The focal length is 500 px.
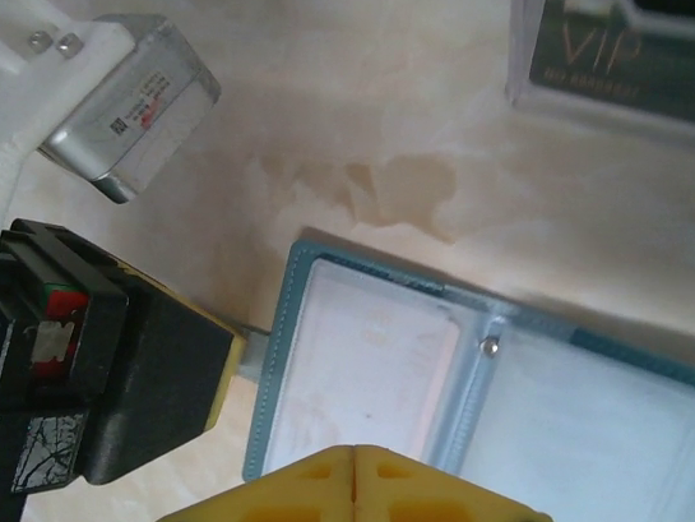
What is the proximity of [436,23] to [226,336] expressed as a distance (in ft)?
0.405

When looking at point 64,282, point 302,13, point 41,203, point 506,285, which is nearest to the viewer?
point 64,282

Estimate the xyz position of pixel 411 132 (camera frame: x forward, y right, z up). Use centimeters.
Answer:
(17.1, 2.2, 4.4)

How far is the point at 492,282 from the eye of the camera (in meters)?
0.164

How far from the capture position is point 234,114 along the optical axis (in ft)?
0.658

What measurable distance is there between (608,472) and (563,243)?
0.239 ft

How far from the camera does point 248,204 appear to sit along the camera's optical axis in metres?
0.201

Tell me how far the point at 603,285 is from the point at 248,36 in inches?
6.13

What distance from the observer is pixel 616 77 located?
5.31 inches

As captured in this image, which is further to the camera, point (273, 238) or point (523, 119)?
point (273, 238)

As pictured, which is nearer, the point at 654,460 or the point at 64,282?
the point at 64,282

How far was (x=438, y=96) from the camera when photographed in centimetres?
16.7

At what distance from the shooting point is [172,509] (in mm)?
229

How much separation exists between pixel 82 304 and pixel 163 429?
0.060m

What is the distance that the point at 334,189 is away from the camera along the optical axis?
0.185m

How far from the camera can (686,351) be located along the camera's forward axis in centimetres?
14.2

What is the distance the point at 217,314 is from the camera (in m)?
0.211

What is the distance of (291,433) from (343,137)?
11.6 centimetres

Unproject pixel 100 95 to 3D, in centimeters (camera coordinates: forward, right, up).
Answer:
(11.3, -5.5, 3.7)

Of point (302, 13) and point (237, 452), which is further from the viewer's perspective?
point (237, 452)

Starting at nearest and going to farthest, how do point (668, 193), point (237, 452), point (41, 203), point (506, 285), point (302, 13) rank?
point (668, 193) → point (506, 285) → point (302, 13) → point (237, 452) → point (41, 203)

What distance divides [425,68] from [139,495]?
228 millimetres

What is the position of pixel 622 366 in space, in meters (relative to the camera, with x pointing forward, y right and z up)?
(0.148, 0.083, -0.032)
